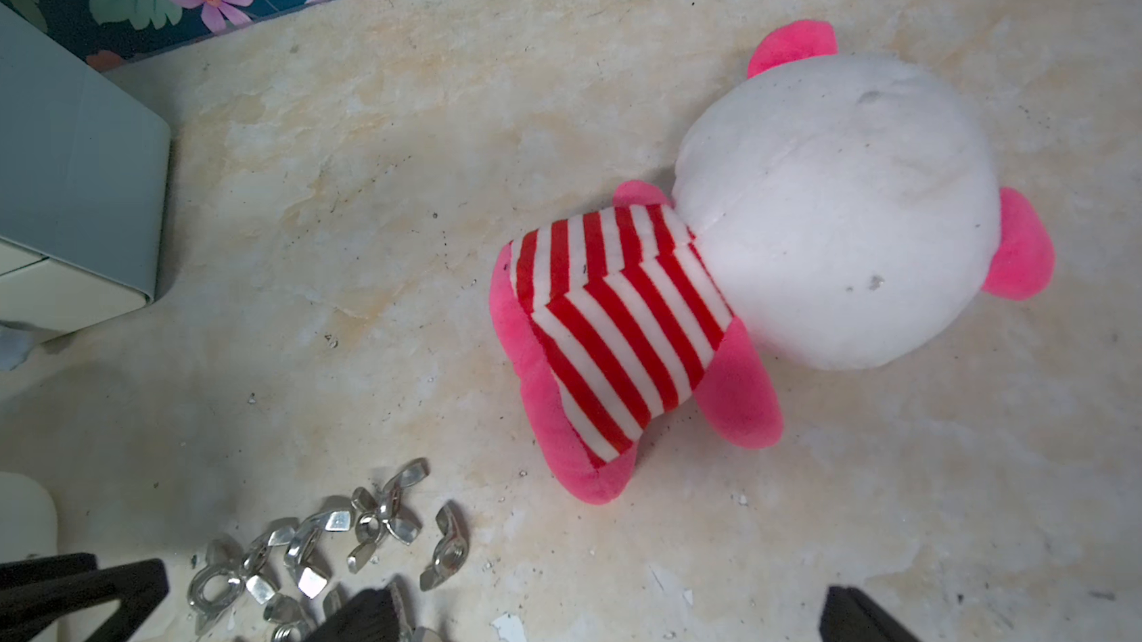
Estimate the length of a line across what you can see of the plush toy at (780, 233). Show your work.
Actual size ≈ 16.5 cm
Edge pixels: (520, 383), (975, 122)
Size in pixels = sqrt((975 - 520)^2 + (383 - 122)^2) = 525 px
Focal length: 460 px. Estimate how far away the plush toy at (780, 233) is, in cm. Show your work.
Depth = focal length * actual size / size in pixels = 460 * 16.5 / 525 = 14.5 cm
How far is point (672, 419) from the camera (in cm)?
20.7
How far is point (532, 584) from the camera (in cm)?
20.0
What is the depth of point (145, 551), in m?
0.236
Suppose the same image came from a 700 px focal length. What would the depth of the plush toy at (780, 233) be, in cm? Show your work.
Depth = focal length * actual size / size in pixels = 700 * 16.5 / 525 = 22.0 cm
